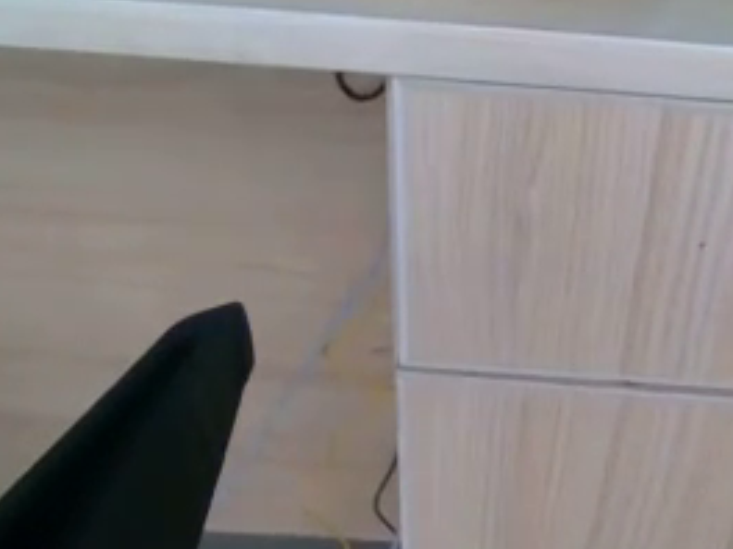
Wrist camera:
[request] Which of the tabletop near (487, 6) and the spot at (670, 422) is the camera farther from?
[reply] spot at (670, 422)
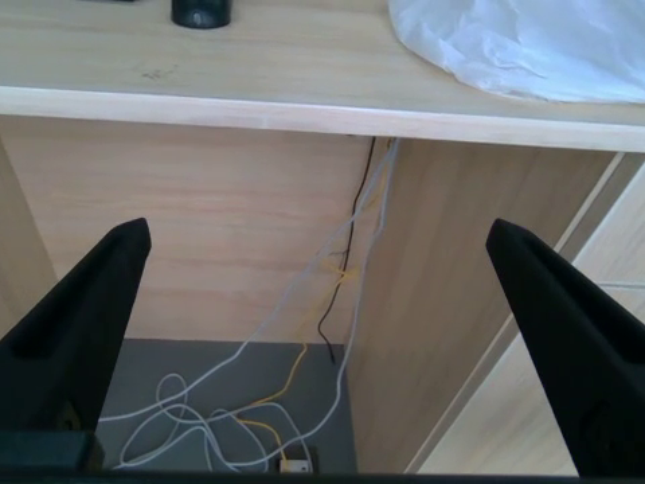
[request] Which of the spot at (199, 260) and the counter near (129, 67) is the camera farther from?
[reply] spot at (199, 260)
